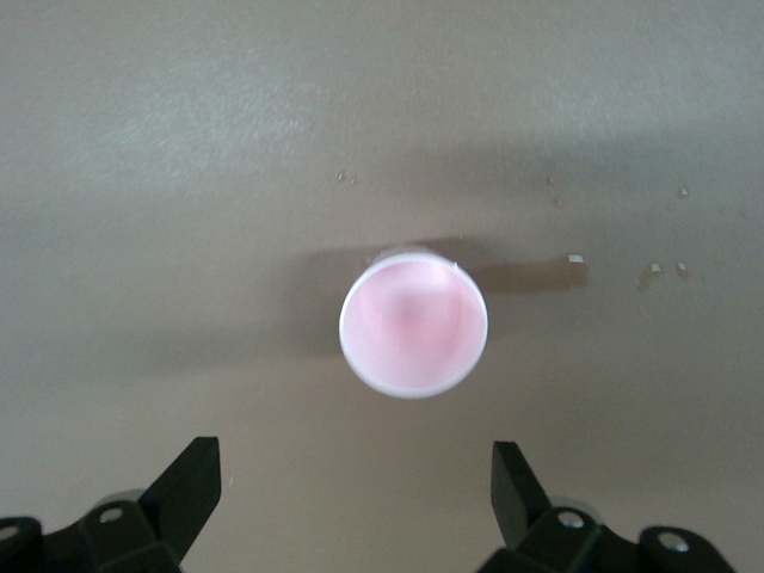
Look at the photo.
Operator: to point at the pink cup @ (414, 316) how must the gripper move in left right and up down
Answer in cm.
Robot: 3.0 cm to the right; 3.1 cm up
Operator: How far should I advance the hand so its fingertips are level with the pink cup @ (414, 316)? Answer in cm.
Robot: around 16.1 cm
